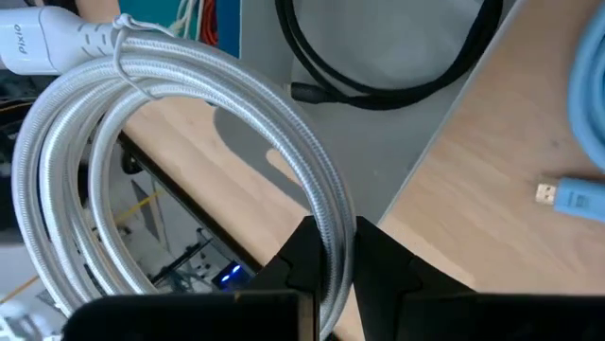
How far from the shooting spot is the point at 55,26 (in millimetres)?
100

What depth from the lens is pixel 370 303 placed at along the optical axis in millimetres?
81

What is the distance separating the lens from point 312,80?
0.798 ft

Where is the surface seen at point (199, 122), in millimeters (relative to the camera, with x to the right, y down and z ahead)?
(-142, -69, 413)

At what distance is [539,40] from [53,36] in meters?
0.204

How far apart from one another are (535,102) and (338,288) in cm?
15.0

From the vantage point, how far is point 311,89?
0.234 metres

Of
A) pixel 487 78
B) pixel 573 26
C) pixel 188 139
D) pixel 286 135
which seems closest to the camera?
pixel 286 135

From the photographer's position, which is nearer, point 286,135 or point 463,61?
point 286,135

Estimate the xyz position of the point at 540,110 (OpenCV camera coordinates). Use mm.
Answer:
(125, -34, 161)

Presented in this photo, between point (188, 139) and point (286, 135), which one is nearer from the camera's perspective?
point (286, 135)

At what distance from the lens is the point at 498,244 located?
216mm

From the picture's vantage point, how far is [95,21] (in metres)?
0.468

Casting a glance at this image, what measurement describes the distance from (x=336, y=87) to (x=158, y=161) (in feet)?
1.611

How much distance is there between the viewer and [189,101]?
0.405m

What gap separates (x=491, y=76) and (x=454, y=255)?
0.144m

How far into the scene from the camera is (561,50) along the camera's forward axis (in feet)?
0.472

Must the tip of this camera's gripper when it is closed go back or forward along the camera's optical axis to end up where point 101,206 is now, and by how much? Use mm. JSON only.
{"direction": "forward", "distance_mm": 24}

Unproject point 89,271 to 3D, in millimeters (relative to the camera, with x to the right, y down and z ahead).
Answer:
(-95, 43, 133)

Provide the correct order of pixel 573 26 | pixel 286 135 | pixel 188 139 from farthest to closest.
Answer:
pixel 188 139 → pixel 573 26 → pixel 286 135

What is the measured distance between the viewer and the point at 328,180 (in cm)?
8.8

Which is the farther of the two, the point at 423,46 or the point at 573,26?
the point at 423,46

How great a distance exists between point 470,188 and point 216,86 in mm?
187

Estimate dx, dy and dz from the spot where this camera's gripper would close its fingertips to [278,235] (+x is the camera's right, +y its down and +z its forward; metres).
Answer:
(-0.047, 0.067, 0.320)

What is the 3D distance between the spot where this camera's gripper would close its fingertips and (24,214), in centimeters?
12.6

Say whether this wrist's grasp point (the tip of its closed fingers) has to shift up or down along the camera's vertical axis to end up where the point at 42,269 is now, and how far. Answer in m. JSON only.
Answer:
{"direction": "down", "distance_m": 0.021}

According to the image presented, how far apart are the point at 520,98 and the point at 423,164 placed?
0.245ft
